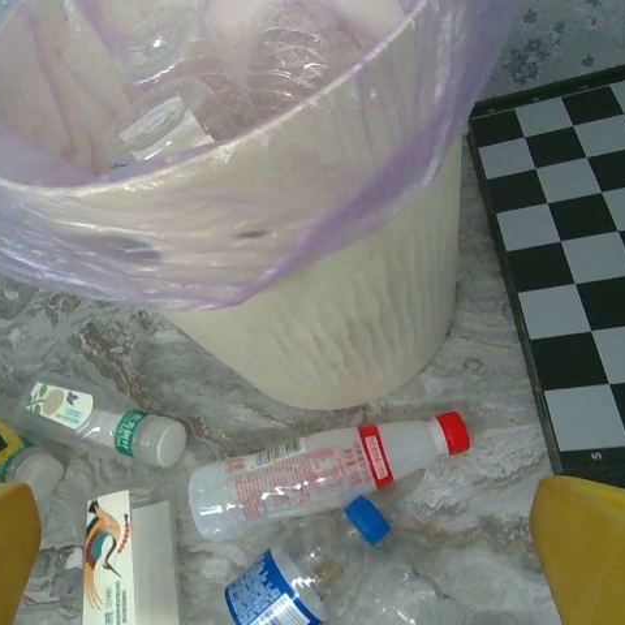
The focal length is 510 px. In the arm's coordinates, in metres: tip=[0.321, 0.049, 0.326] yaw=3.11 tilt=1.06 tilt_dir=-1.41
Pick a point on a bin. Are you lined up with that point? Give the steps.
Bin: at (318, 327)
Spot straight below the gripper: (438, 608)
Error right in the picture ≈ -0.031 m
Error up in the picture ≈ 0.136 m
Picture right, in the arm's axes = (cos(yaw), sin(yaw)) = (cos(3.11), sin(3.11)) = (-1.000, 0.032)
Picture up, in the arm's axes = (-sin(yaw), cos(yaw)) = (-0.032, -1.000)
Move = error right × picture right + error up × picture up = -0.031 × (-1.000, 0.032) + 0.136 × (-0.032, -1.000) = (0.027, -0.137) m
New position = tip + move = (0.321, 0.049) + (0.027, -0.137) = (0.348, -0.088) m
Length of the move = √(0.027² + (-0.137)²) = 0.140 m
Lined up (within 0.02 m)? 0.140 ≥ 0.02, so no
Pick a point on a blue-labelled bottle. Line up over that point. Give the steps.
Blue-labelled bottle: at (276, 590)
Spot straight below the gripper: (438, 608)
Error right in the picture ≈ -0.093 m
Error up in the picture ≈ 0.010 m
Picture right, in the arm's axes = (cos(yaw), sin(yaw)) = (cos(3.11), sin(3.11)) = (-1.000, 0.032)
Picture up, in the arm's axes = (-sin(yaw), cos(yaw)) = (-0.032, -1.000)
Move = error right × picture right + error up × picture up = -0.093 × (-1.000, 0.032) + 0.010 × (-0.032, -1.000) = (0.093, -0.013) m
New position = tip + move = (0.321, 0.049) + (0.093, -0.013) = (0.414, 0.036) m
Length of the move = √(0.093² + (-0.013)²) = 0.094 m
Lined up already (within 0.02 m)? 0.094 ≥ 0.02, so no
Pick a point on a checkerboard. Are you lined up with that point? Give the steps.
Checkerboard: at (604, 249)
Spot straight below the gripper: (438, 608)
Error right in the picture ≈ 0.165 m
Error up in the picture ≈ 0.225 m
Picture right, in the arm's axes = (cos(yaw), sin(yaw)) = (cos(3.11), sin(3.11)) = (-1.000, 0.032)
Picture up, in the arm's axes = (-sin(yaw), cos(yaw)) = (-0.032, -1.000)
Move = error right × picture right + error up × picture up = 0.165 × (-1.000, 0.032) + 0.225 × (-0.032, -1.000) = (-0.172, -0.220) m
New position = tip + move = (0.321, 0.049) + (-0.172, -0.220) = (0.149, -0.171) m
Length of the move = √((-0.172)² + (-0.220)²) = 0.279 m
Lined up (within 0.02 m)? 0.279 ≥ 0.02, so no
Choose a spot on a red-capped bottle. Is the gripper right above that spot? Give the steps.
Red-capped bottle: at (305, 475)
Spot straight below the gripper: (438, 608)
Error right in the picture ≈ -0.073 m
Error up in the picture ≈ 0.081 m
Picture right, in the arm's axes = (cos(yaw), sin(yaw)) = (cos(3.11), sin(3.11)) = (-1.000, 0.032)
Picture up, in the arm's axes = (-sin(yaw), cos(yaw)) = (-0.032, -1.000)
Move = error right × picture right + error up × picture up = -0.073 × (-1.000, 0.032) + 0.081 × (-0.032, -1.000) = (0.070, -0.083) m
New position = tip + move = (0.321, 0.049) + (0.070, -0.083) = (0.391, -0.034) m
Length of the move = √(0.070² + (-0.083)²) = 0.109 m
Lined up (within 0.02 m)? 0.109 ≥ 0.02, so no
